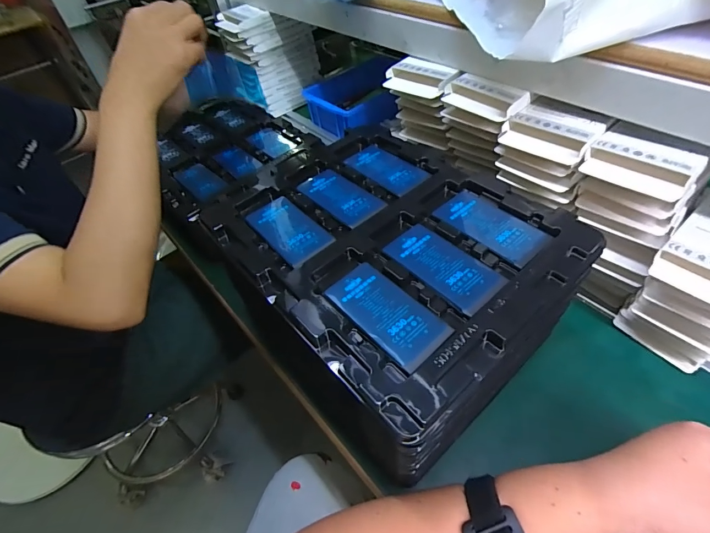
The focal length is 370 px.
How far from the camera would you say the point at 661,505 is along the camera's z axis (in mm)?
218

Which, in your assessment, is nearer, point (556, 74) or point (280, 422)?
point (556, 74)

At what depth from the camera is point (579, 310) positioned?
1.321 feet

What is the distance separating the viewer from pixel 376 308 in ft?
0.855

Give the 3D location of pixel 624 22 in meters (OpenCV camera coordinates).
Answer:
(0.208, -0.188, 0.286)

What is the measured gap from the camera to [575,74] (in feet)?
1.096

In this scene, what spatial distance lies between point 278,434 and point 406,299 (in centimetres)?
107.1

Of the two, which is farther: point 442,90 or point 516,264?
point 442,90

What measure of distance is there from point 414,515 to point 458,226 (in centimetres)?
21.5

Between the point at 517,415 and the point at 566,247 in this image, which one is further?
the point at 517,415

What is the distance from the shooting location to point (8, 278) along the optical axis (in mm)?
367

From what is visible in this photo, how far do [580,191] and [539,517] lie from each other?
283 millimetres

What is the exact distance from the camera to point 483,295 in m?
0.257

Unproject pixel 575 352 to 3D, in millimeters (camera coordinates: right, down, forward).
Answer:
(223, 87, 375)

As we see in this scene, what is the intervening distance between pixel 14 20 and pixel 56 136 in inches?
78.73

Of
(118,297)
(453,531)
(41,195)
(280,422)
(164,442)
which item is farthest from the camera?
(280,422)

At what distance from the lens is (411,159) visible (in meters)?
0.372

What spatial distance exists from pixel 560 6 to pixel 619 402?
1.110ft

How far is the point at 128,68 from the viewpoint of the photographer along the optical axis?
38.9 centimetres

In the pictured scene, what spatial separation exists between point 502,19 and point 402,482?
16.50 inches

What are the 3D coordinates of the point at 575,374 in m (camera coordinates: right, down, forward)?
(0.215, 0.105, 0.361)

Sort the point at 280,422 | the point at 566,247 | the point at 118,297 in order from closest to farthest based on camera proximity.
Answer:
1. the point at 566,247
2. the point at 118,297
3. the point at 280,422

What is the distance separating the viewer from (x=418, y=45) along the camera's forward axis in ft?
1.461
